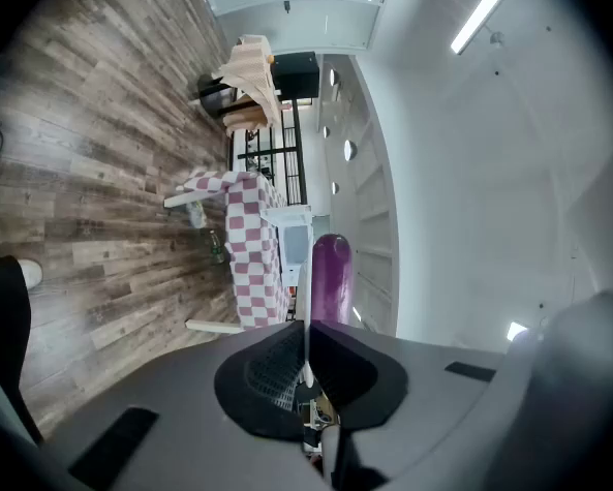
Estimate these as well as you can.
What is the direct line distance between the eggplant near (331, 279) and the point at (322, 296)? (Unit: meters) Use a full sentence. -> The distance separating the eggplant near (331, 279) and the point at (322, 296) is roughly 0.017m.
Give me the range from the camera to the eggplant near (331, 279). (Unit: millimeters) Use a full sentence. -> Seen from the camera, the eggplant near (331, 279) lies at a depth of 139mm.
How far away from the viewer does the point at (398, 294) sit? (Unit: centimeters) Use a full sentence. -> The camera sees the point at (398, 294) at a depth of 196.7cm.
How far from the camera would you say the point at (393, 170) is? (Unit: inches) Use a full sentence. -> From where the picture was taken, the point at (393, 170) is about 72.4in away.
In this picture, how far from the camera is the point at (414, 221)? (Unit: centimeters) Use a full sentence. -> Seen from the camera, the point at (414, 221) lies at a depth of 188.4cm.
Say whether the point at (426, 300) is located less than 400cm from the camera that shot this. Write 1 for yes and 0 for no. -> 1
